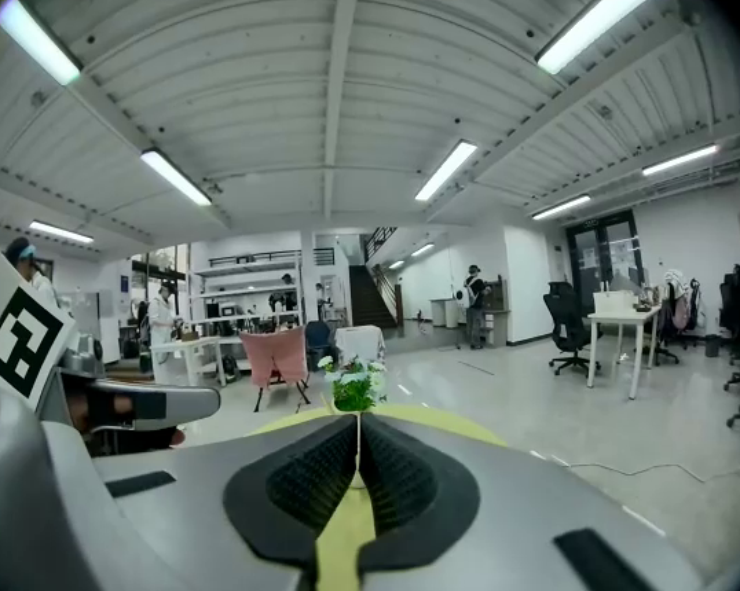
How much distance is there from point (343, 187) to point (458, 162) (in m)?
1.92

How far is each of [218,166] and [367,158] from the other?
2038 millimetres

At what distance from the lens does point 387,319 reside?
525.3 cm

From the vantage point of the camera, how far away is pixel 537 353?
3.12 metres

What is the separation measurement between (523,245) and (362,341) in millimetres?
4070

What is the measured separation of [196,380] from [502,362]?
4.56 metres

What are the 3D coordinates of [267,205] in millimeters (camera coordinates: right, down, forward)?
(-1869, -1700, 3489)

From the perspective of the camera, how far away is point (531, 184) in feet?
10.45

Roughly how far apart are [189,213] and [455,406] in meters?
5.15

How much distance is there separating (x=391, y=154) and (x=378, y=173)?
45.7 cm

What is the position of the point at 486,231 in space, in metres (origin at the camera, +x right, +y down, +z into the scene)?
(2.651, -1.489, 4.409)

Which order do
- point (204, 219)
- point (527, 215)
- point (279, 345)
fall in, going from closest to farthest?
point (279, 345), point (204, 219), point (527, 215)

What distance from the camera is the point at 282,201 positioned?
11.326 feet

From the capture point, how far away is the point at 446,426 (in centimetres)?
46.6

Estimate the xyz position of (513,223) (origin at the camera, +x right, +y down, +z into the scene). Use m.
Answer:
(3.169, -1.636, 4.061)

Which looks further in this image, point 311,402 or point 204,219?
point 204,219

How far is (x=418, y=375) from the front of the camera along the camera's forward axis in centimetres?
292.0

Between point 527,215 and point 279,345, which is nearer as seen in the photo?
point 279,345

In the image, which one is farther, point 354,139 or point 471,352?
point 471,352

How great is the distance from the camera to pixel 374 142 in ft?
7.68

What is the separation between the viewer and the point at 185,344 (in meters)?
2.04

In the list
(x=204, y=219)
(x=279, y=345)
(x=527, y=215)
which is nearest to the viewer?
(x=279, y=345)

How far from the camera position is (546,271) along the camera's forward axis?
408.9cm
